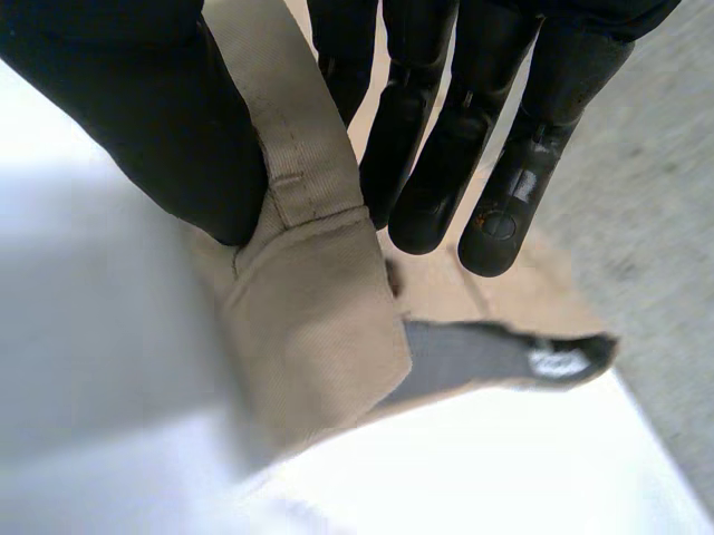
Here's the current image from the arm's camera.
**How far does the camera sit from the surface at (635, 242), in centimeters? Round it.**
51 cm.

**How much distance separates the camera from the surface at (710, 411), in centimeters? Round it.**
47 cm.

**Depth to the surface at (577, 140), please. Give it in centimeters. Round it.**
54 cm.

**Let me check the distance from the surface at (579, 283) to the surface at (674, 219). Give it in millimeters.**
121 mm.

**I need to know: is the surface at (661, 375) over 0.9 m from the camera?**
No.

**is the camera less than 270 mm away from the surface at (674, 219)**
No.

